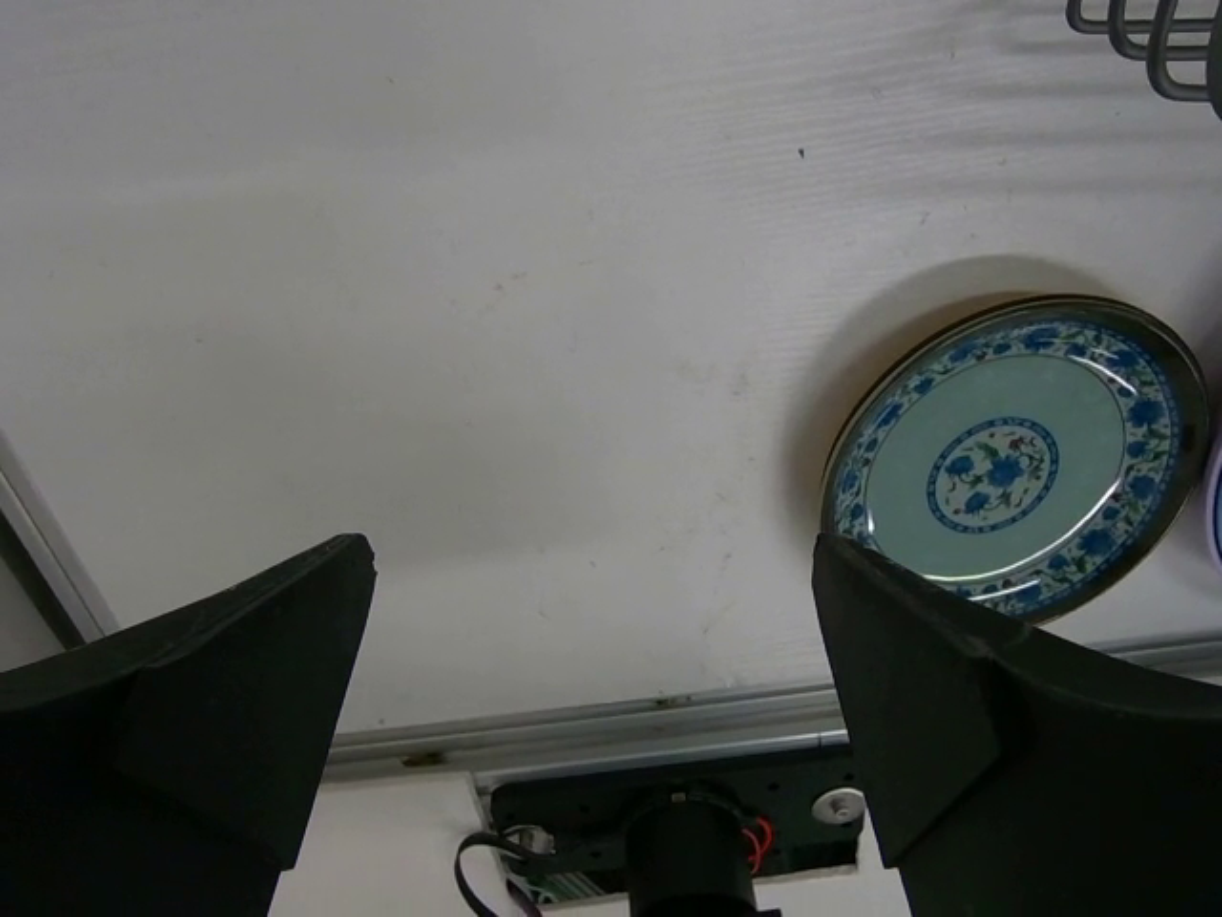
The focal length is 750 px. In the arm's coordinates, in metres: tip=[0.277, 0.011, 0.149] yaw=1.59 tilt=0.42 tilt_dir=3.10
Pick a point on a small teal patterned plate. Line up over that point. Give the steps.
Small teal patterned plate: at (1024, 457)
Where the gripper would land: (589, 339)
Offset right in the picture ~ 0.172 m
Offset up in the picture ~ -0.050 m
Picture right, in the arm's axes = (cos(yaw), sin(yaw)) = (cos(1.59), sin(1.59)) = (-0.019, 1.000)
Picture up, in the arm's axes = (-sin(yaw), cos(yaw)) = (-1.000, -0.019)
Move = offset right * picture right + offset up * picture up = 0.172 * (-0.019, 1.000) + (-0.050) * (-1.000, -0.019) = (0.047, 0.173) m
Goal = tip + move = (0.277, 0.011) + (0.047, 0.173) = (0.324, 0.184) m
Length of the move = sqrt(0.047**2 + 0.173**2) = 0.179 m
Lined up already (within 0.02 m)? 0.179 >= 0.02, so no
